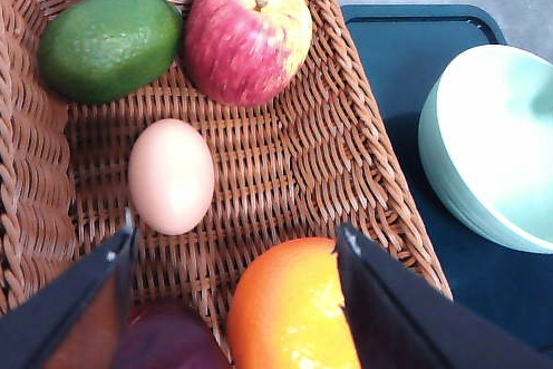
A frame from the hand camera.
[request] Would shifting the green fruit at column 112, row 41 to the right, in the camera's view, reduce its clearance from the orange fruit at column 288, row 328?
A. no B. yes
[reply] B.
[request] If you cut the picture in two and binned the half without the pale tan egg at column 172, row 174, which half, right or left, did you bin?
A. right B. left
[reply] A.
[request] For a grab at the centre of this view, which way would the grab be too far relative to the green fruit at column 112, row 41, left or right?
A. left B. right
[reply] B.
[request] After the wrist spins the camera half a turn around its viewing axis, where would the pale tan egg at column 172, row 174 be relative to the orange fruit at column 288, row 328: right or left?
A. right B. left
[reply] A.
